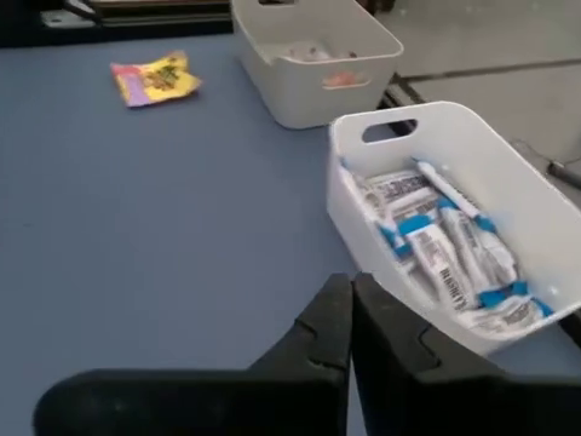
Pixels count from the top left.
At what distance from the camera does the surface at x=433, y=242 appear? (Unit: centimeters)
29.0cm
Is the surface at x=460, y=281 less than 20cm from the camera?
No
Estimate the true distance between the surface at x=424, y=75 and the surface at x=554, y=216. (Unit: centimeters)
221.9cm
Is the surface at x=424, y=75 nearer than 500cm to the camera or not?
Yes
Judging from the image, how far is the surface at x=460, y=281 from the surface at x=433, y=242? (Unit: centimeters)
3.4cm
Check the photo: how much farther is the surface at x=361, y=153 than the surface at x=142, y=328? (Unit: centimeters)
6.9cm
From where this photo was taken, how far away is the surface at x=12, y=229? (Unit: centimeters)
30.6cm
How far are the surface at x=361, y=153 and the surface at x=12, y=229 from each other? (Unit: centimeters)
27.7cm
